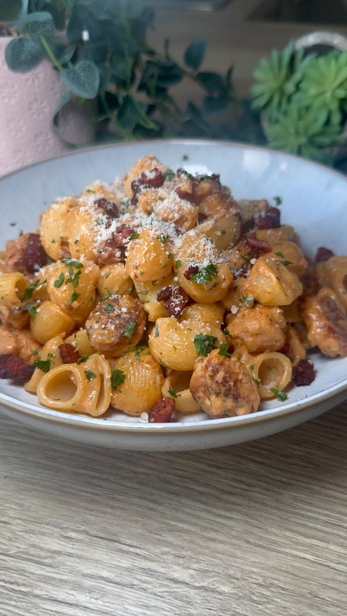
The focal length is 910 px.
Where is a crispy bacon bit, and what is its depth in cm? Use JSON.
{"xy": [26, 254], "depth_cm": 59.5}
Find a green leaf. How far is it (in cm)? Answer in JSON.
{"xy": [36, 24], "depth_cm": 69.9}
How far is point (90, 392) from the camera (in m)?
0.526
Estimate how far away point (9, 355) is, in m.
0.559
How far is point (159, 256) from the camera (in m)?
0.544
